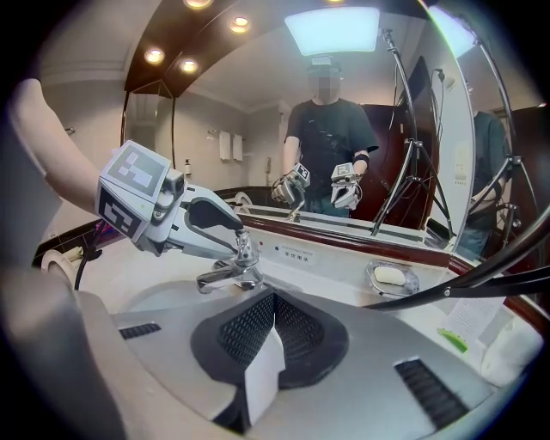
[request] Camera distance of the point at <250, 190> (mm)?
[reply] From the lens, the point at <250, 190> is about 2054 mm away.
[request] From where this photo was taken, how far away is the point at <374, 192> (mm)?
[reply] The point at <374, 192> has a depth from the camera of 1121 mm.
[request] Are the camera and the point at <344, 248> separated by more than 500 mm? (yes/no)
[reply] no
